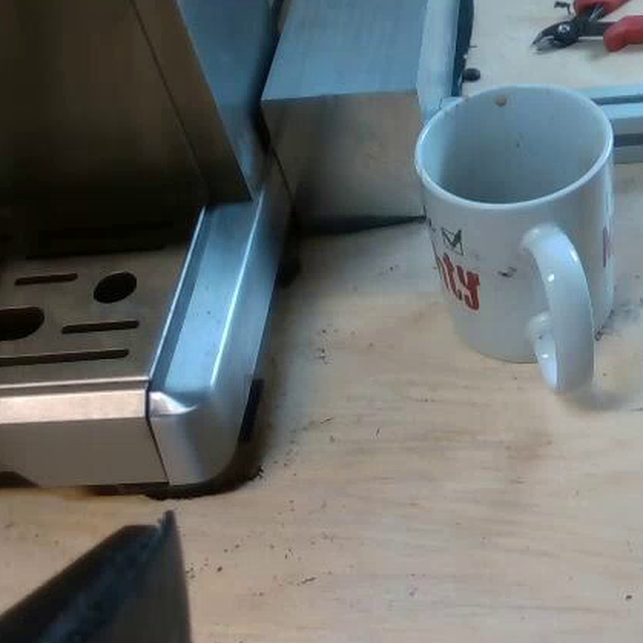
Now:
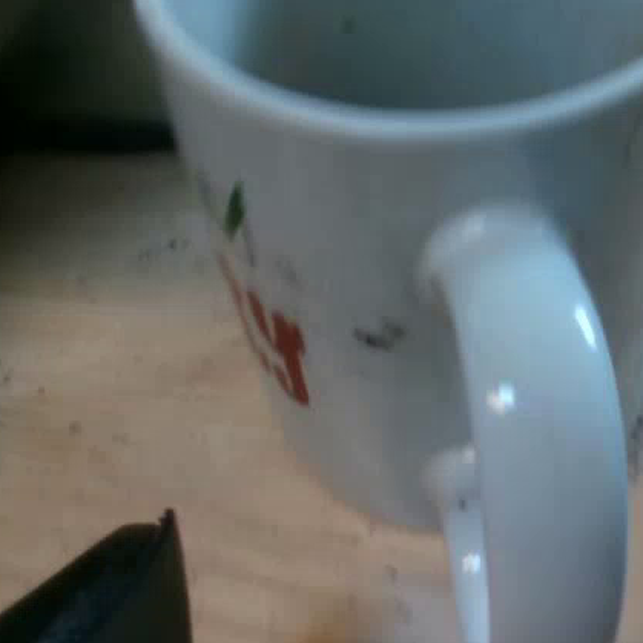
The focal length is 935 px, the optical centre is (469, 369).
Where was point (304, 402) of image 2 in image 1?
[476, 308]
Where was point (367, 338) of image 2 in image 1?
[503, 273]
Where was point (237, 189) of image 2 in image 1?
[459, 230]
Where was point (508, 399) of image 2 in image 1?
[553, 278]
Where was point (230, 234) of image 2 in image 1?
[454, 245]
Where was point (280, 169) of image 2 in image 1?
[476, 221]
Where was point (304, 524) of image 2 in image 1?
[476, 367]
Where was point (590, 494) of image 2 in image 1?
[578, 299]
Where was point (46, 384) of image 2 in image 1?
[354, 330]
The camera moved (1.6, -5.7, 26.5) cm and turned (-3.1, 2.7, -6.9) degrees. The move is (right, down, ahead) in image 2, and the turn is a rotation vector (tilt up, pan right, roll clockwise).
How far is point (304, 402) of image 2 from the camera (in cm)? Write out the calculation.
In image 1: (476, 308)
Lens distortion: small
Corrected for the turn = (476, 308) rotated by (3.1, -2.7, 6.9) degrees = (442, 256)
Parallax in y = 256 − 402 = -146 px
Pixels from centre = 256 − 369 = -113 px
Depth = (focal length × move down − pixels from centre × move ahead) / parallax = (935 × (-5.7) − (-113) × 26.5) / (-146) = (-5329.5 − (-2994.5)) / (-146) = -2335 / (-146) = 16.0 cm
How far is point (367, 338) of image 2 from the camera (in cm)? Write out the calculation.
In image 1: (503, 273)
Lens distortion: small
Corrected for the turn = (503, 273) rotated by (3.1, -2.7, 6.9) degrees = (474, 224)
Parallax in y = 224 − 338 = -114 px
Pixels from centre = 224 − 369 = -145 px
Depth = (focal length × move down − pixels from centre × move ahead) / parallax = (935 × (-5.7) − (-145) × 26.5) / (-114) = (-5329.5 − (-3842.5)) / (-114) = -1487 / (-114) = 13.0 cm
